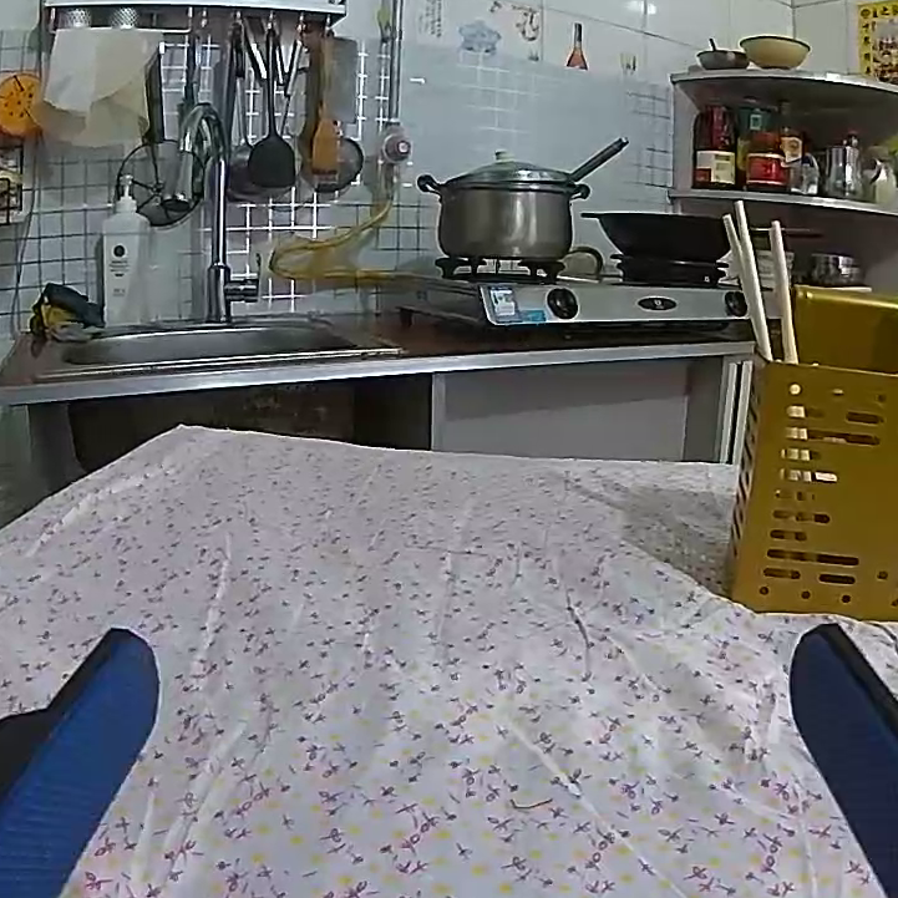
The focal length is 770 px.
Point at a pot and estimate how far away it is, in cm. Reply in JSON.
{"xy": [507, 209], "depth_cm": 130.6}
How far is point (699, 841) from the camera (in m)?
0.216
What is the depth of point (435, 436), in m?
1.133
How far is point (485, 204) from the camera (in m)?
1.308
